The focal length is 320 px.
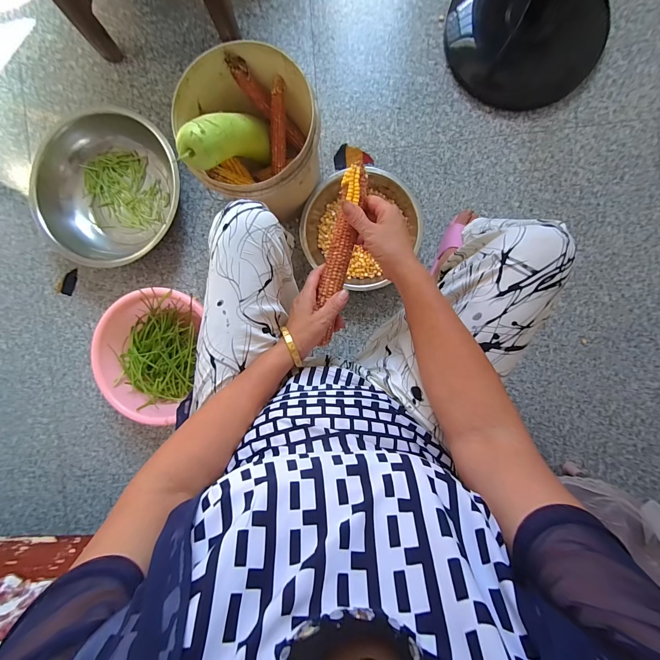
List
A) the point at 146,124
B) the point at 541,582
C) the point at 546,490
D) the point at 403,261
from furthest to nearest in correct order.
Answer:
the point at 146,124
the point at 403,261
the point at 546,490
the point at 541,582

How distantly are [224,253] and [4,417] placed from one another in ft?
3.35

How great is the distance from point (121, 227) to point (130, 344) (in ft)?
1.07

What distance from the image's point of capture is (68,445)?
893mm

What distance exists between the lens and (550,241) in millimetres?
357

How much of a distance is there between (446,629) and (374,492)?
0.08 metres

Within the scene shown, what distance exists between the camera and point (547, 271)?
1.152 feet

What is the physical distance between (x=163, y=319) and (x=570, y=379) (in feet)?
3.40

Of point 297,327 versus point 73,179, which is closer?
point 297,327

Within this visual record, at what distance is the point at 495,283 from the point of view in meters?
0.37

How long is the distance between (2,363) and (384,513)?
46.44 inches

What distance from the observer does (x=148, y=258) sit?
33.84 inches

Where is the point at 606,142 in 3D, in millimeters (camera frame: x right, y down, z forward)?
(669, -453, 769)

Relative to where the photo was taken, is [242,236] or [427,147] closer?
[242,236]

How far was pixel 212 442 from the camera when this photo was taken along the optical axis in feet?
1.11

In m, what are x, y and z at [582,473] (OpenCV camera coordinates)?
(0.632, 0.359, 0.796)

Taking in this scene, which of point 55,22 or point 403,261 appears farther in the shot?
point 55,22

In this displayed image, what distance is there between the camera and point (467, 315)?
388 mm

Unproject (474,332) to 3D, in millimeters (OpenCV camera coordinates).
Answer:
(172, 3, 379)

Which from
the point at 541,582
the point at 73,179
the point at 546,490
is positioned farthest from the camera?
the point at 73,179

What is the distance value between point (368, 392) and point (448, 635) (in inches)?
9.47

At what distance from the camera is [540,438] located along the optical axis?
818 mm

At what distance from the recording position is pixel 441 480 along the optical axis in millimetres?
249
